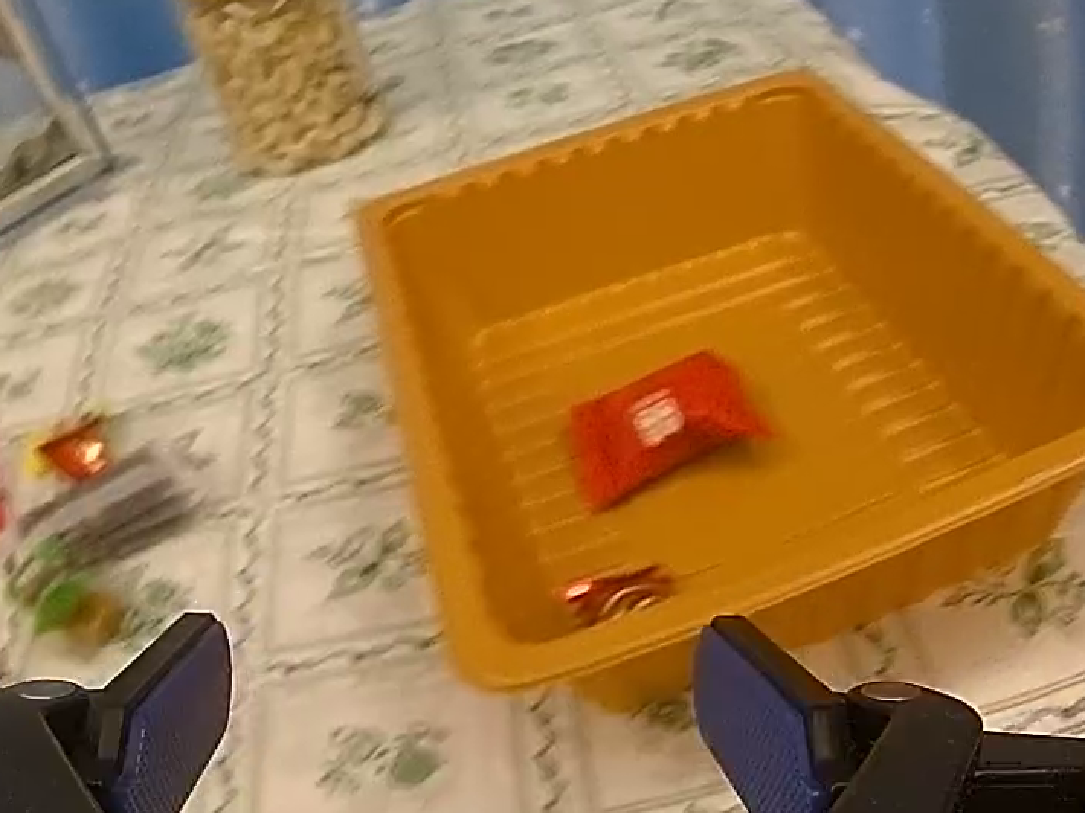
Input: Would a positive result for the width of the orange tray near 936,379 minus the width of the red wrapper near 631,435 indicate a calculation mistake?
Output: no
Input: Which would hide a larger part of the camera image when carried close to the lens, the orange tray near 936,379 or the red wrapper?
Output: the orange tray
